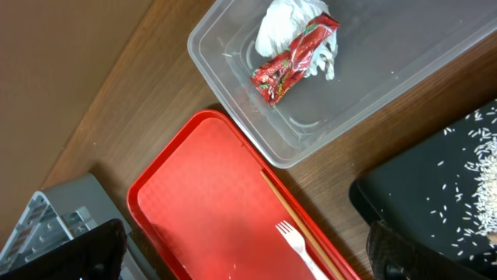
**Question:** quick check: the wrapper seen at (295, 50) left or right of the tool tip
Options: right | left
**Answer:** right

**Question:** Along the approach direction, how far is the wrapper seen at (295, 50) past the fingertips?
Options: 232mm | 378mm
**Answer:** 232mm

